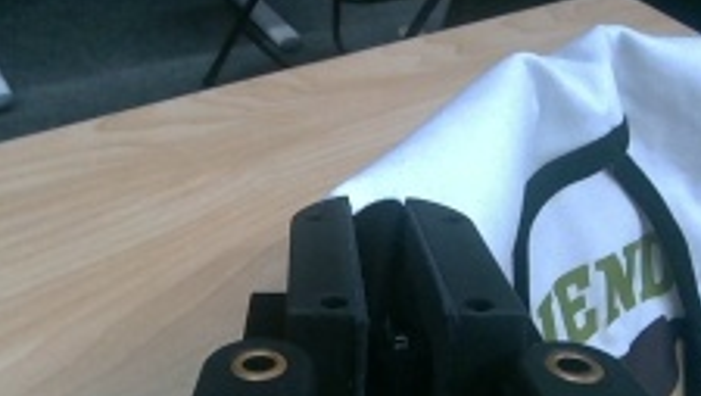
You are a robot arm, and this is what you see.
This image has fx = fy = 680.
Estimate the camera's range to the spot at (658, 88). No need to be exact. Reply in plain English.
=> Measured from the camera, the spot at (658, 88) is 22 centimeters away.
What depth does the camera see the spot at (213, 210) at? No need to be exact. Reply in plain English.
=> In this image, the depth of the spot at (213, 210) is roughly 30 centimeters.
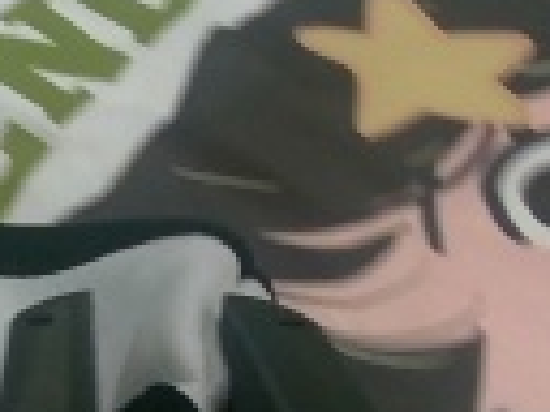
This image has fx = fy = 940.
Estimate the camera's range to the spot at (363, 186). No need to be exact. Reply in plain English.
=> Measured from the camera, the spot at (363, 186) is 15 centimeters away.
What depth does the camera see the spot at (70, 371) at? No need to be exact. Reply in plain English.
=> In this image, the depth of the spot at (70, 371) is roughly 8 centimeters.
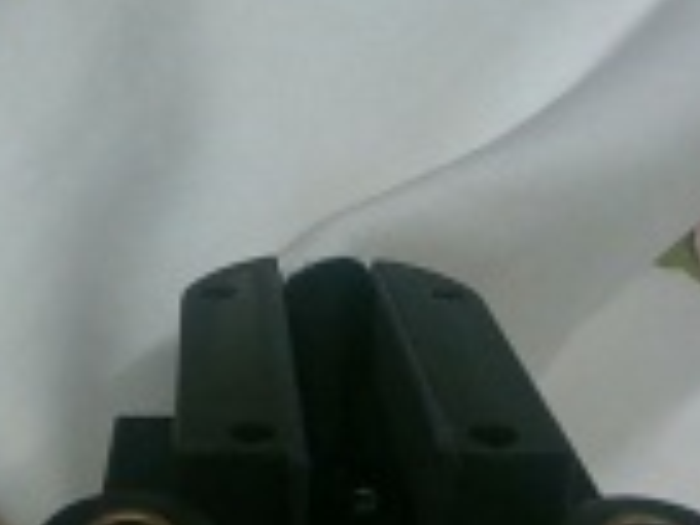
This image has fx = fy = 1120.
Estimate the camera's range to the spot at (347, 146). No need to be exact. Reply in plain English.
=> Measured from the camera, the spot at (347, 146) is 16 centimeters away.
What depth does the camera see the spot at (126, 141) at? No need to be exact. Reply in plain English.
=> In this image, the depth of the spot at (126, 141) is roughly 16 centimeters.
